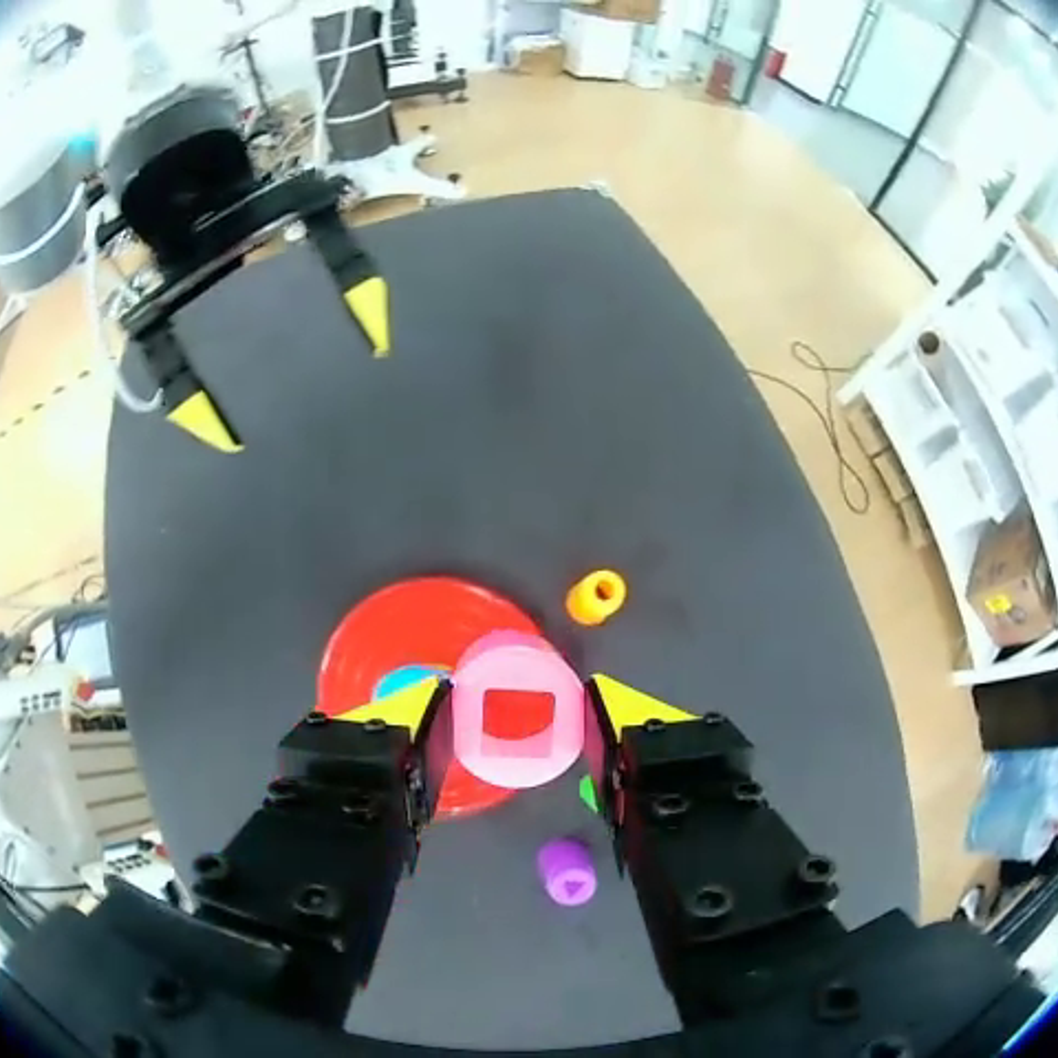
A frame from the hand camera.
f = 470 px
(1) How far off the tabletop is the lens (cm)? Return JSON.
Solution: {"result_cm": 34.1}
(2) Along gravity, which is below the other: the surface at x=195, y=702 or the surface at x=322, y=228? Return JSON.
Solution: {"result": "surface at x=195, y=702"}
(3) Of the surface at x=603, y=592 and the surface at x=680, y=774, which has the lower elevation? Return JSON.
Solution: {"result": "surface at x=603, y=592"}
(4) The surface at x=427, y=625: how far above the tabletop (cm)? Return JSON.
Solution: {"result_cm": 2.4}
